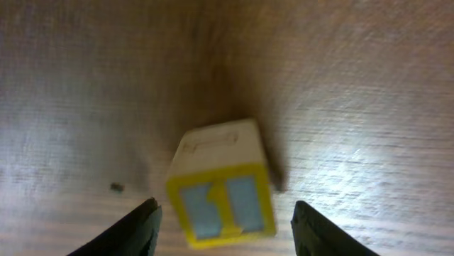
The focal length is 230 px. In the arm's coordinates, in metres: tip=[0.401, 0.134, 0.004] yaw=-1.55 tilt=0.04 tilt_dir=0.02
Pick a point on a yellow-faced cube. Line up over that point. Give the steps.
Yellow-faced cube: pixel (218, 181)
Spot straight below the gripper: (224, 212)
Offset right in the picture: about -0.001 m
Offset up in the picture: about 0.027 m
Picture right, in the arm's axes = (cos(yaw), sin(yaw)) = (cos(-1.55), sin(-1.55)) = (0.021, -1.000)
Picture up, in the arm's axes = (-sin(yaw), cos(yaw)) = (1.000, 0.021)
Move = offset right * picture right + offset up * picture up = -0.001 * (0.021, -1.000) + 0.027 * (1.000, 0.021) = (0.027, 0.002) m
Target = tip + move = (0.401, 0.134) + (0.027, 0.002) = (0.428, 0.136) m
Distance to move = sqrt(0.027^2 + 0.002^2) = 0.027 m
Already lined up (within 0.02 m)? 0.027 >= 0.02, so no
